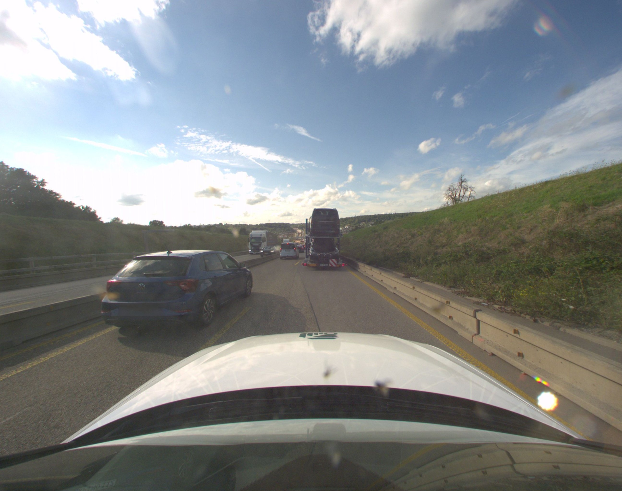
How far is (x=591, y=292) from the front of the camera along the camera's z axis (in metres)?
4.11

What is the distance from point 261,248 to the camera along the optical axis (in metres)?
38.2

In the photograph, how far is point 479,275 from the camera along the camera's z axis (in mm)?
7989

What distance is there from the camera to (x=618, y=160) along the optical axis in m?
14.2

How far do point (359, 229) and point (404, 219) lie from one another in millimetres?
32231

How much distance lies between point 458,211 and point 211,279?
86.0ft

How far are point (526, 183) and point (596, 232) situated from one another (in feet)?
51.2

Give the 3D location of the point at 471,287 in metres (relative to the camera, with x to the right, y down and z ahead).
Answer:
(4.93, 1.36, 7.35)

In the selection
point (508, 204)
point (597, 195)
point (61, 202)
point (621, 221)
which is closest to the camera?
point (621, 221)

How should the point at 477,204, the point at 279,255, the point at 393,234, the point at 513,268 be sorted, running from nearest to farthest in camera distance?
the point at 513,268, the point at 477,204, the point at 279,255, the point at 393,234

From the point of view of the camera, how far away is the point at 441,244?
18.4 metres

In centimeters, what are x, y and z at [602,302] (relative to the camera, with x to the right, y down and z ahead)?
(481, 97, 390)

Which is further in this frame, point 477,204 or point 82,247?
point 82,247

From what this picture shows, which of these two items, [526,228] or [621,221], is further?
[526,228]

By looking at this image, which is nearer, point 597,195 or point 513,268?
point 513,268

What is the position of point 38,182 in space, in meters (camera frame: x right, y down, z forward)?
(-75.36, -16.56, 63.31)

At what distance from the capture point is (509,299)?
487 centimetres

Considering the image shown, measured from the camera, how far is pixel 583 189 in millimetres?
13038

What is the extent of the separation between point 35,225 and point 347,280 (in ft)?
214

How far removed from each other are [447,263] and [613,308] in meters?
5.75

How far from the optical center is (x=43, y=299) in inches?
272

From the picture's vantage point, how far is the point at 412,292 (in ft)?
19.7

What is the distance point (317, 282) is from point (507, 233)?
11.6m
